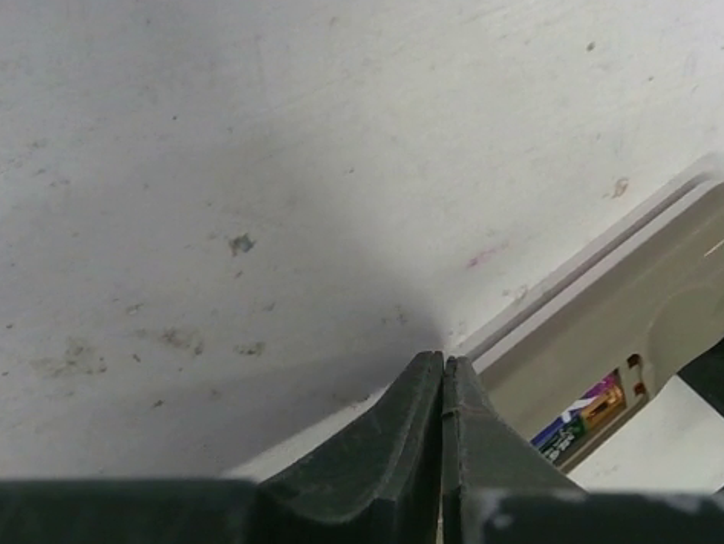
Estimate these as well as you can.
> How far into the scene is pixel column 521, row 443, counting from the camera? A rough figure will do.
Approximately 4in
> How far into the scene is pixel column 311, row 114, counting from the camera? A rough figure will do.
Approximately 5in
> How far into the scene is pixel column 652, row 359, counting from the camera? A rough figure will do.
Approximately 6in
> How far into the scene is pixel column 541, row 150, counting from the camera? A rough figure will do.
Approximately 6in
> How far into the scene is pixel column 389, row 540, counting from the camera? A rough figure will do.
Approximately 3in
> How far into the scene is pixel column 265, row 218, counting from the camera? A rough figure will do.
Approximately 5in
